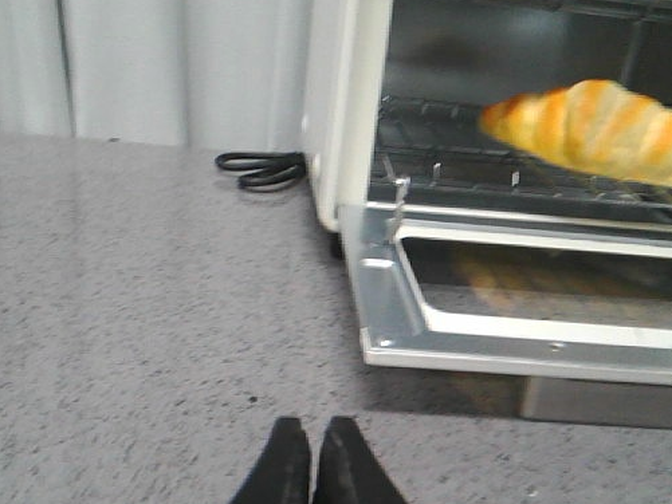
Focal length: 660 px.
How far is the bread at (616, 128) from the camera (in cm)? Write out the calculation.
Physical size ≈ 5.2 cm
Edge pixels: (606, 175), (626, 89)
Apparent size = √((626 − 606)² + (175 − 89)²) = 88 px
Distance = focal length × physical size / apparent size = 660 × 5.2 / 88 = 39.0 cm
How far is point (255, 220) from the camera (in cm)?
48.5
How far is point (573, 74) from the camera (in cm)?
58.8
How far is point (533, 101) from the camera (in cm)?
41.3
